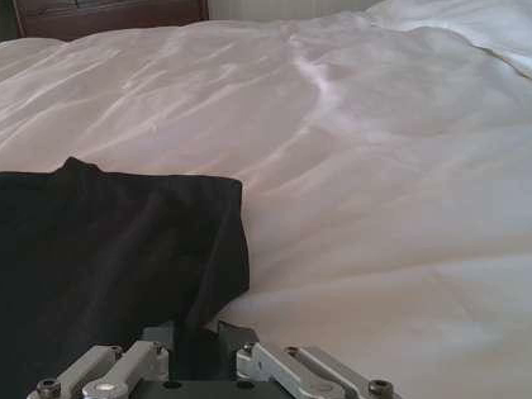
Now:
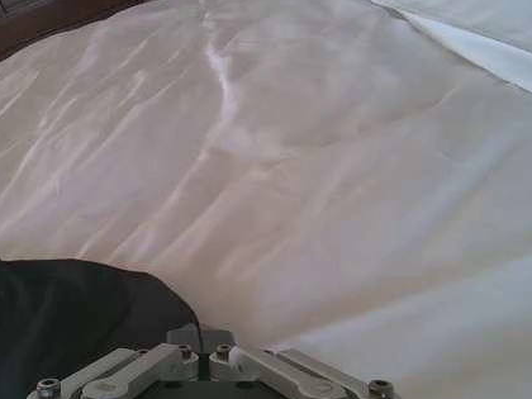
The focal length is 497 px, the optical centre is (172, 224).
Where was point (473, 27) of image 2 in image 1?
out of view
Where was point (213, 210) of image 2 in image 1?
[321, 168]
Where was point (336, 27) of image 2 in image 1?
[437, 57]
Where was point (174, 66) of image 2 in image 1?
[263, 65]
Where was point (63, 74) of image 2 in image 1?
[145, 56]
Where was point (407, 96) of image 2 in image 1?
[520, 114]
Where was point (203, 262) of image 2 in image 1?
[316, 202]
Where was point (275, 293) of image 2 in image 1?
[399, 232]
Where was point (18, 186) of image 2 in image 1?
[107, 124]
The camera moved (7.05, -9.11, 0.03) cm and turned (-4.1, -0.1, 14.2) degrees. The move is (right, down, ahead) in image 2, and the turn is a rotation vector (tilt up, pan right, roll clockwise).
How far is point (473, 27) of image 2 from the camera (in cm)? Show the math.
In image 1: out of view, so can't triangulate
Depth ~ 44.1 cm
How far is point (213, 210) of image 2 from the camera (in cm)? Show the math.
In image 1: (321, 168)
Lens distortion: small
With the camera's turn undone = (321, 168) rotated by (4.1, 0.1, -14.2) degrees = (301, 96)
Disparity in y = 96 - 210 = -114 px
Pixels from centre = 96 - 224 = -128 px
Depth = (focal length * move down - pixels from centre * move ahead) / disparity = (497 * (-9.11) - (-128) * 0.03) / (-114) = (-4527.67 - (-3.84)) / (-114) = -4523.83 / (-114) = 39.7 cm
